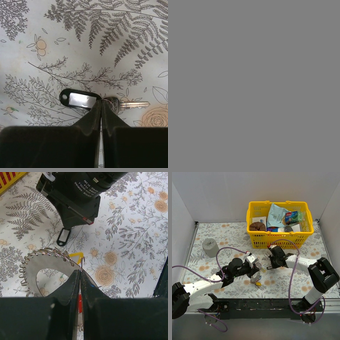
Could you tell me how far to the left or right the silver key at (130, 104) is from the fingers, in centimetres? Return JSON. Use signs: + is right.
Answer:
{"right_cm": 3.2}
Are my fingertips within 4 cm of the black tag at (78, 99)? Return JSON.
Answer:
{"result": true}
